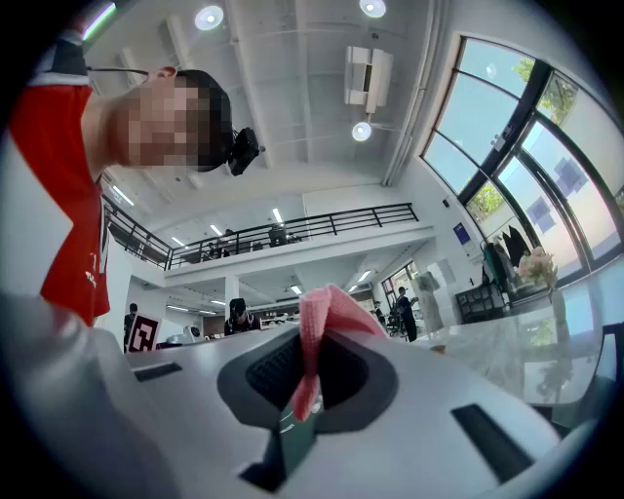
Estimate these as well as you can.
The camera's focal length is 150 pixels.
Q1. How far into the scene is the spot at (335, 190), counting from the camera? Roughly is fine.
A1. around 4.7 m

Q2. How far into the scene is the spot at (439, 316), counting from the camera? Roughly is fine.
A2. around 3.1 m

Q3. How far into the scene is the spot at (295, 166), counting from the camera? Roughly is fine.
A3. around 4.9 m

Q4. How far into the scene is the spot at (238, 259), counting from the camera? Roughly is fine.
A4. around 3.3 m

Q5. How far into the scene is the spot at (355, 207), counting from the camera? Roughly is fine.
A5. around 4.3 m

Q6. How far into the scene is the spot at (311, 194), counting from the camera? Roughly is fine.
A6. around 4.7 m

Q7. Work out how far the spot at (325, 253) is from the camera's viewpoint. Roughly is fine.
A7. around 3.3 m

